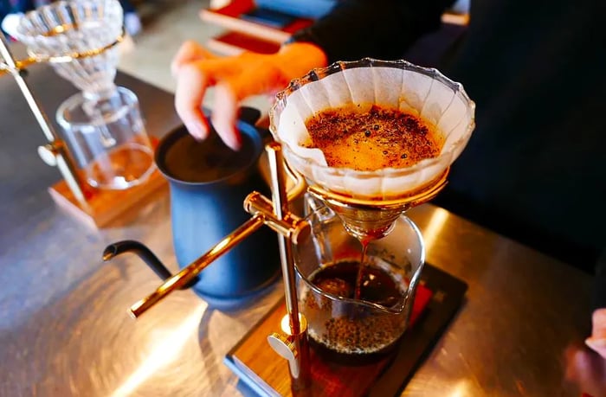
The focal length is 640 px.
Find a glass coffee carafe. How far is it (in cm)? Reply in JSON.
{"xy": [357, 287], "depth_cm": 44.3}
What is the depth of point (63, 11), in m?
0.66
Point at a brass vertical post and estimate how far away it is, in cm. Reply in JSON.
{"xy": [290, 278], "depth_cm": 38.8}
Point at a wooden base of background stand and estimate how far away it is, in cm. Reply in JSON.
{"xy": [106, 201], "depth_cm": 62.5}
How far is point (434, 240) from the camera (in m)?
0.58
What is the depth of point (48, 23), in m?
0.65
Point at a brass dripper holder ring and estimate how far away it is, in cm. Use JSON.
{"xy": [377, 209], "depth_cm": 32.7}
